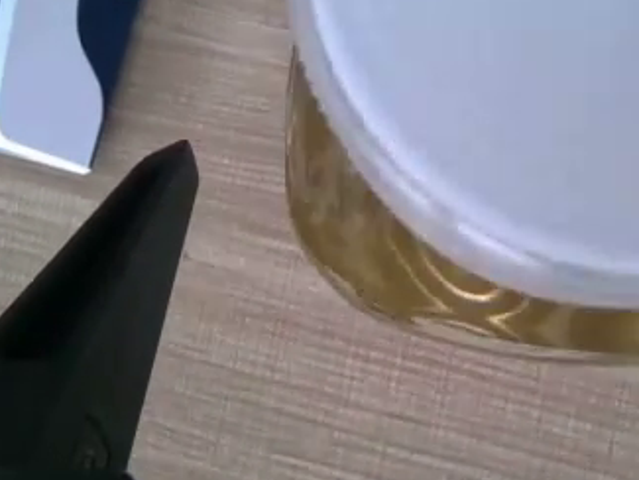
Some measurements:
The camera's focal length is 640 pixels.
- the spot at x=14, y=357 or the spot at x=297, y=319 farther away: The spot at x=297, y=319.
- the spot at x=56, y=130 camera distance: 199mm.
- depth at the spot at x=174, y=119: 218mm.
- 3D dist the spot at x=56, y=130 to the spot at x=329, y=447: 127mm.
